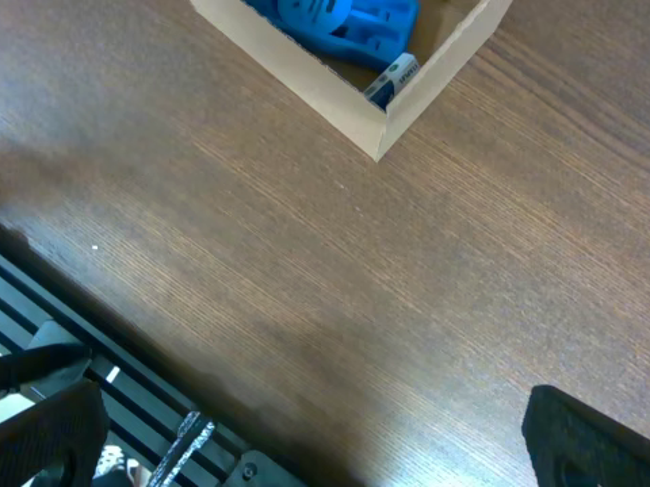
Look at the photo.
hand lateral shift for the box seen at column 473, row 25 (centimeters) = 9 to the right
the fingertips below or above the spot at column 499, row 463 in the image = above
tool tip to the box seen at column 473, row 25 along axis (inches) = 8
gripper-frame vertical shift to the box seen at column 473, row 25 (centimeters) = 8 up
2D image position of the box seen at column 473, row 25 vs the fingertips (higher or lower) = higher
